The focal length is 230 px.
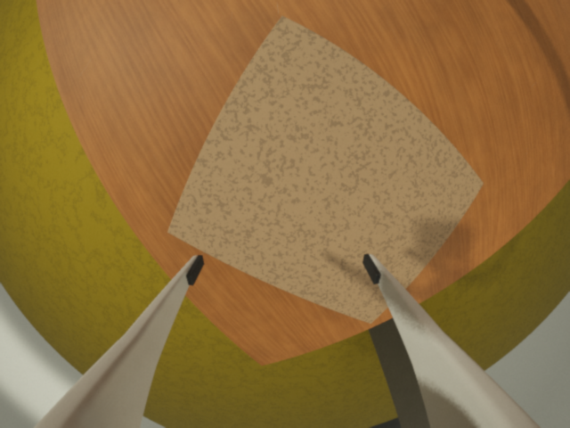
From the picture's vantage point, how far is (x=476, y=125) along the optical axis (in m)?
0.19

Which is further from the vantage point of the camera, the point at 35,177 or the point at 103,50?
the point at 35,177

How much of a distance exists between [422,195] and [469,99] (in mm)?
134

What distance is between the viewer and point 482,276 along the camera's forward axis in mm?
1320

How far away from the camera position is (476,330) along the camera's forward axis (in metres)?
1.62

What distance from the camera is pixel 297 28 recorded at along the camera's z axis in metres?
0.13

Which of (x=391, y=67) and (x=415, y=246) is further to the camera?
(x=415, y=246)

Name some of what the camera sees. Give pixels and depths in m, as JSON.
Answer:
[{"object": "box", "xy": [322, 177], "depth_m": 0.178}]

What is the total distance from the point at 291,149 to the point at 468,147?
20.5cm

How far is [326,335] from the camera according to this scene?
0.29 meters

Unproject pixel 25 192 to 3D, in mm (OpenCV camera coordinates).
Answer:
(-2017, -170, 977)

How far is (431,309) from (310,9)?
1.88 meters

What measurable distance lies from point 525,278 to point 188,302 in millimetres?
3095

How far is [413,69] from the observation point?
0.555 feet

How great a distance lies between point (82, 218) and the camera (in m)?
1.07

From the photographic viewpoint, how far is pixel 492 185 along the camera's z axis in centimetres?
21.3

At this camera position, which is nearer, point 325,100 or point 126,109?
point 325,100

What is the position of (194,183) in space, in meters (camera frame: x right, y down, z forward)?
(-0.073, -0.025, 0.177)
